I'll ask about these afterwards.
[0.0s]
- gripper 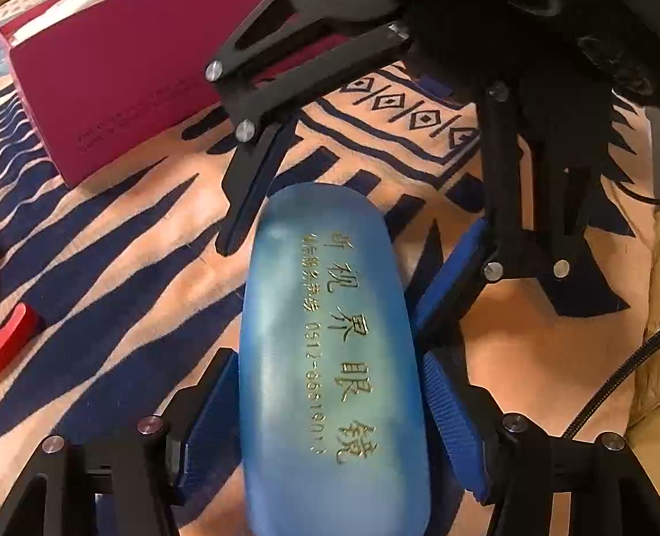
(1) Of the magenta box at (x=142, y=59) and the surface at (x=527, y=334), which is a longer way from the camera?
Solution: the magenta box at (x=142, y=59)
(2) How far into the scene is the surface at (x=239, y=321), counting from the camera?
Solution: approx. 141 mm
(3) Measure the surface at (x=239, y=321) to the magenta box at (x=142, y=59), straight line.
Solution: approx. 168 mm
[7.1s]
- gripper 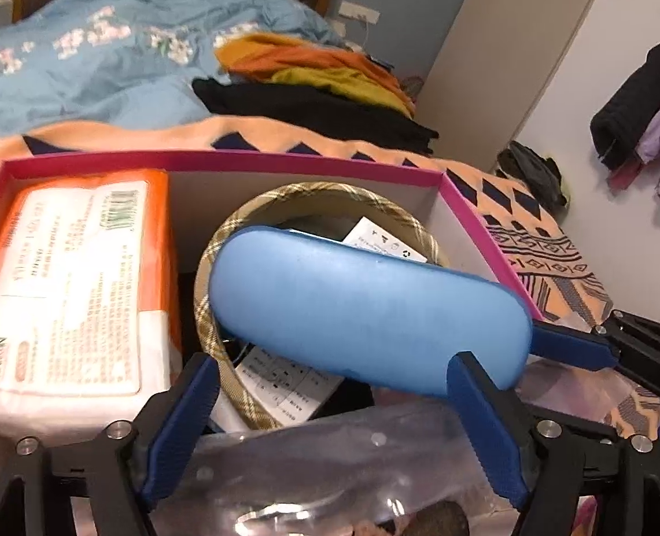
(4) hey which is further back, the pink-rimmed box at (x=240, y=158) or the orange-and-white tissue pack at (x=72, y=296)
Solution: the pink-rimmed box
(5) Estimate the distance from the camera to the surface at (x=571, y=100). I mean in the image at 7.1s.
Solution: approx. 1222 mm
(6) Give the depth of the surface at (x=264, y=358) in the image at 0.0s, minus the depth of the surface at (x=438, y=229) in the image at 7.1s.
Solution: -153 mm
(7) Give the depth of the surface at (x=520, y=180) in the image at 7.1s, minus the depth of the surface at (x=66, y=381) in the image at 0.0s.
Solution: 1214 mm
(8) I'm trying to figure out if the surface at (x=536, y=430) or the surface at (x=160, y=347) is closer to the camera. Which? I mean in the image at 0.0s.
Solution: the surface at (x=536, y=430)
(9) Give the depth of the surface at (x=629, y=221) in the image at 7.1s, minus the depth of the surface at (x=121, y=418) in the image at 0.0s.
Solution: 934 mm
